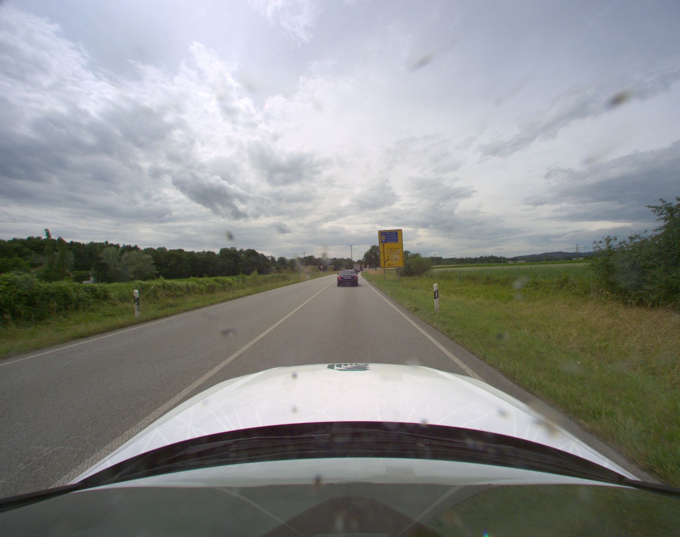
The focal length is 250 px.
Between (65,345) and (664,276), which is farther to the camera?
(664,276)

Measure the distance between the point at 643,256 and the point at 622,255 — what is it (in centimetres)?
166

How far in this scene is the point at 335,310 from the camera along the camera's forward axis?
9382 millimetres

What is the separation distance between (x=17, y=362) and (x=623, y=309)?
50.8ft

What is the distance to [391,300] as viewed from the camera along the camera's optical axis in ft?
40.3

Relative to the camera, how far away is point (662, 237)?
26.3 feet

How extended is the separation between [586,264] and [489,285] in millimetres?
7323

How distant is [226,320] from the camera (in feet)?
25.8

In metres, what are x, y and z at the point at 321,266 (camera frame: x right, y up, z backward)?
(-6.07, 0.04, -67.48)

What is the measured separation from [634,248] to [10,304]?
818 inches

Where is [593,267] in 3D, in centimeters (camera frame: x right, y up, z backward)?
(940, -2, -961)

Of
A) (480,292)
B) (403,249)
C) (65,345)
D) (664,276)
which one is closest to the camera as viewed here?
(65,345)

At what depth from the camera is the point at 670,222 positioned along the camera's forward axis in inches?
294

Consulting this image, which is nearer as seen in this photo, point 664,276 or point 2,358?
point 2,358

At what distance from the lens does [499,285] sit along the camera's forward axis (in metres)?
16.3

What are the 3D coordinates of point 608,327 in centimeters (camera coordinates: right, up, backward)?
(609, -139, -588)

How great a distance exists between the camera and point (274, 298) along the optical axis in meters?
14.2

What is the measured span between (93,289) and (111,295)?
70 centimetres

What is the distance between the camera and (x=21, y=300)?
330 inches

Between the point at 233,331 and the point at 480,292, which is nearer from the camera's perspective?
the point at 233,331

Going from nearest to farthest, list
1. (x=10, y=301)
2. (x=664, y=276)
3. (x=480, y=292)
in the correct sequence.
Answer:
(x=664, y=276)
(x=10, y=301)
(x=480, y=292)

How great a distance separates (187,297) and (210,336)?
39.3ft

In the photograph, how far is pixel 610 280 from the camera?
9.97m
